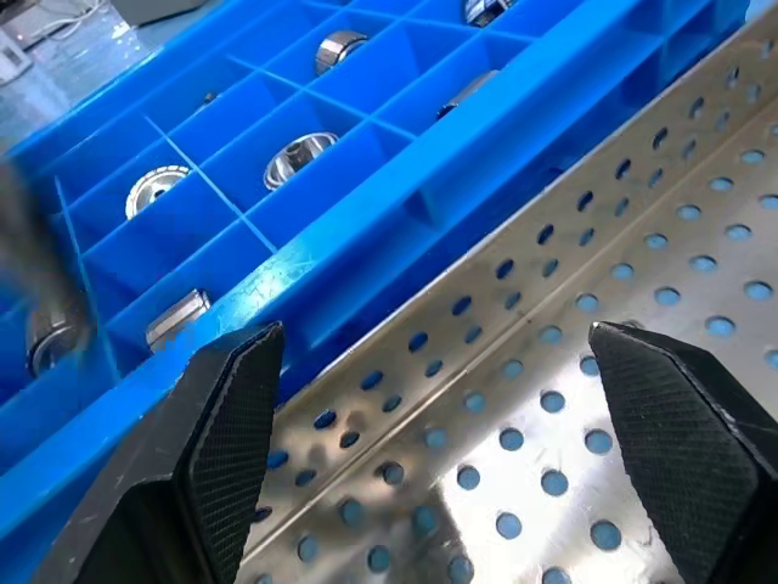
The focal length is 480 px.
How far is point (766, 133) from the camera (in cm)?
15.3
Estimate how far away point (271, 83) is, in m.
0.221
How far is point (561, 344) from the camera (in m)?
0.137
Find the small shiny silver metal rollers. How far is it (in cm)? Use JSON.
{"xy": [296, 155], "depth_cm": 17.4}
